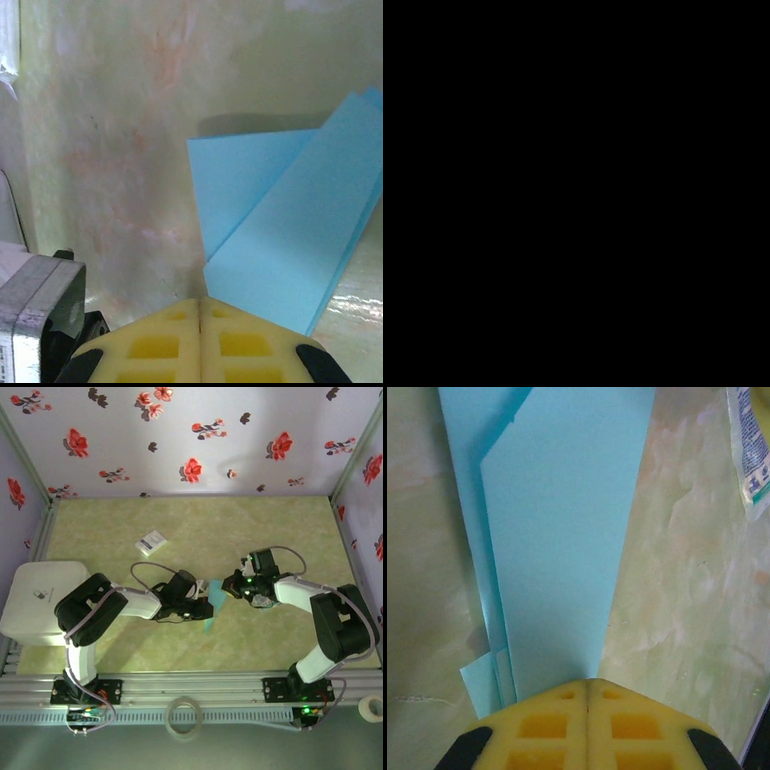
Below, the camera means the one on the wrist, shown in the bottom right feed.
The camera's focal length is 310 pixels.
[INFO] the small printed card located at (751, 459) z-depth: 0.172 metres
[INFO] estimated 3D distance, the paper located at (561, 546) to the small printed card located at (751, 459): 0.148 metres
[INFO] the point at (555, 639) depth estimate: 0.085 metres
